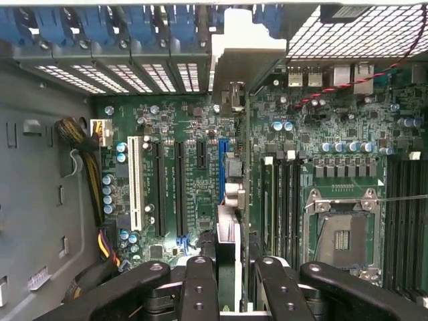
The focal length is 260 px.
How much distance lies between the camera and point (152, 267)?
0.330 ft

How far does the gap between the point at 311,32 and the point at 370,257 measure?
0.730 feet

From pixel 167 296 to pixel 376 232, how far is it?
0.793ft

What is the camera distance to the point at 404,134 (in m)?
0.253

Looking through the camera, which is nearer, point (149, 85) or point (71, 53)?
point (71, 53)

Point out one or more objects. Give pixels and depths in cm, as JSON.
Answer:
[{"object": "processor socket", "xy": [341, 231], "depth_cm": 25.7}, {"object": "gpu", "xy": [230, 257], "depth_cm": 12.1}]

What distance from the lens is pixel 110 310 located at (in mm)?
81

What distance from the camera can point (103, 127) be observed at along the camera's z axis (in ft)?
0.728

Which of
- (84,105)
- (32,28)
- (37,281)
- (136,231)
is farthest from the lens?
(136,231)

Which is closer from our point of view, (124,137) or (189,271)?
(189,271)

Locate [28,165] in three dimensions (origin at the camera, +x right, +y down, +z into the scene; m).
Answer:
(-0.111, 0.001, 0.157)

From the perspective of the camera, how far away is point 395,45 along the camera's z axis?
0.180 m

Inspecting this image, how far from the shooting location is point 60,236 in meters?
0.190

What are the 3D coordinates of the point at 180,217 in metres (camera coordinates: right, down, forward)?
(-0.031, 0.050, 0.249)

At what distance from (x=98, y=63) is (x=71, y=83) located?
0.056 m

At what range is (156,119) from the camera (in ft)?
0.804

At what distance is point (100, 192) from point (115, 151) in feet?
0.130

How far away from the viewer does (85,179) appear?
0.229 metres
